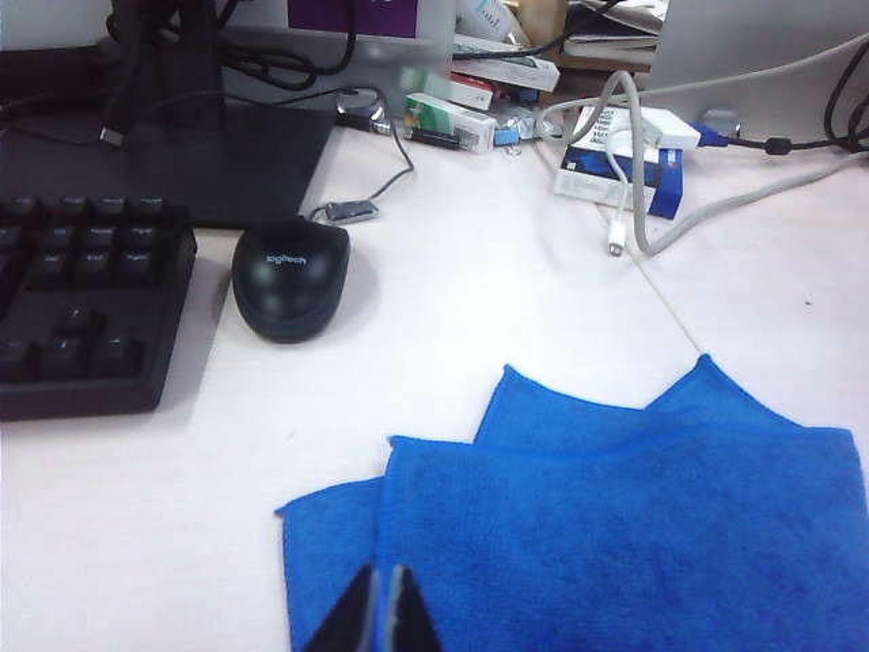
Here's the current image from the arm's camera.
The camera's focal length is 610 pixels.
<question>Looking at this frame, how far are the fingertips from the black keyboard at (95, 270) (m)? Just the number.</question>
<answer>0.255</answer>
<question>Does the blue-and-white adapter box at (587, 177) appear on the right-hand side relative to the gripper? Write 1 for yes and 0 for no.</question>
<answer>1</answer>
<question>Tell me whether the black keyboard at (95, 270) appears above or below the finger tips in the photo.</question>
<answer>above</answer>
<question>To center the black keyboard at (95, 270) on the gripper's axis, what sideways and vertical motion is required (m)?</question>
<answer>0.156 left and 0.037 down</answer>
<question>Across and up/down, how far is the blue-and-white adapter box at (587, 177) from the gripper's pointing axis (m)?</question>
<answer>0.115 right and 0.051 down</answer>
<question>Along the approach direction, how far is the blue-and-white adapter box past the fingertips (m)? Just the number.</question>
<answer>0.415</answer>
